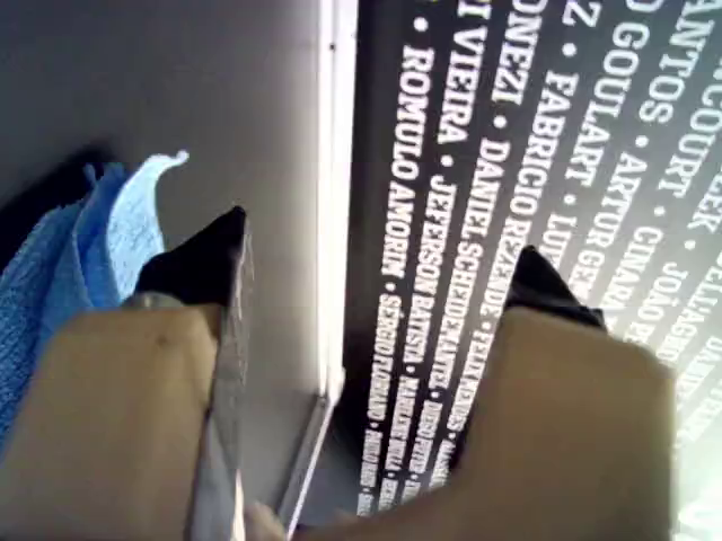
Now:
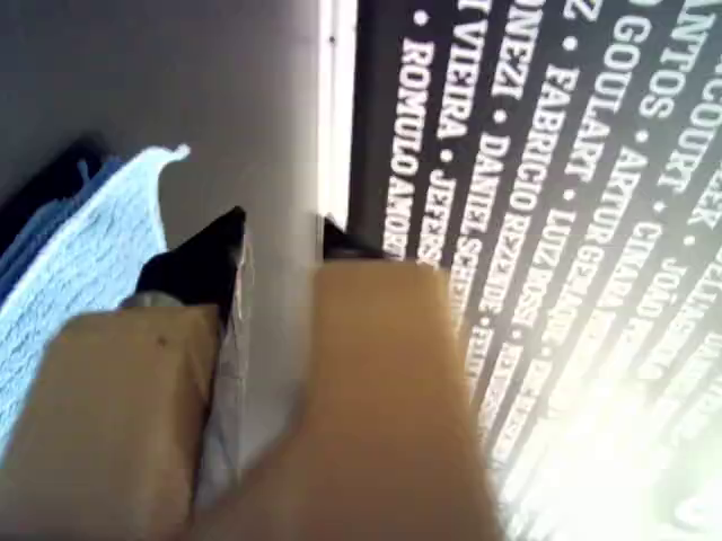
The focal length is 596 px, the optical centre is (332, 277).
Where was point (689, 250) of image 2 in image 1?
[690, 254]
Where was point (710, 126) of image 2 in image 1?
[709, 131]
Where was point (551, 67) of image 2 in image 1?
[550, 72]
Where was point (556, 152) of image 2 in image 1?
[556, 157]
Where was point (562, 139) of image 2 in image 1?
[562, 144]
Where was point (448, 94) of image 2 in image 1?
[448, 100]
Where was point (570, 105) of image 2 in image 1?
[569, 110]
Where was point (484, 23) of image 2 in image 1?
[484, 29]
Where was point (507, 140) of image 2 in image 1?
[507, 145]
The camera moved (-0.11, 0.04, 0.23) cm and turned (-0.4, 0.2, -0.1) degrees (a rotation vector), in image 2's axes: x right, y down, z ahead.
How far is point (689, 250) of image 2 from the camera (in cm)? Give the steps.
In image 1: (690, 254)
Lens distortion: small
With the camera's turn undone = (690, 254) rotated by (0.4, -0.2, 0.1) degrees = (687, 251)
Parallax in x = 687 - 689 = -2 px, too small to triangulate
Depth by eye ≈ 62.9 cm
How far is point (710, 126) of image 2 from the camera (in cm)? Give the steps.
In image 1: (709, 131)
Lens distortion: small
With the camera's turn undone = (709, 131) rotated by (0.4, -0.2, 0.1) degrees = (707, 128)
Parallax in x = 707 - 710 = -3 px, too small to triangulate
Depth by eye ≈ 53.2 cm
